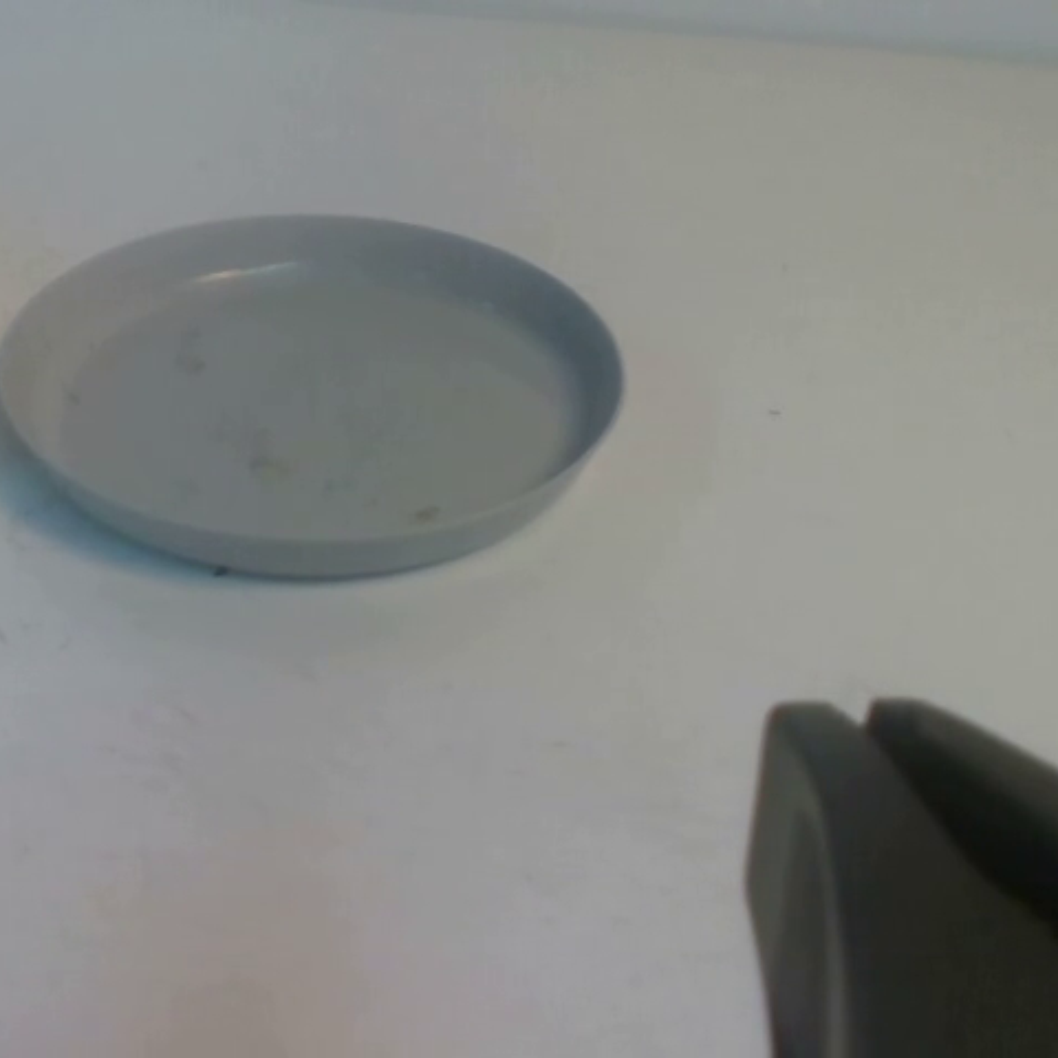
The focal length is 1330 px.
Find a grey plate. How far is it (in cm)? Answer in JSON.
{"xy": [272, 395], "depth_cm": 42.8}
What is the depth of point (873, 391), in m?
0.45
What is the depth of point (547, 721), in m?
0.33
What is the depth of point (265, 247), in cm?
48.1
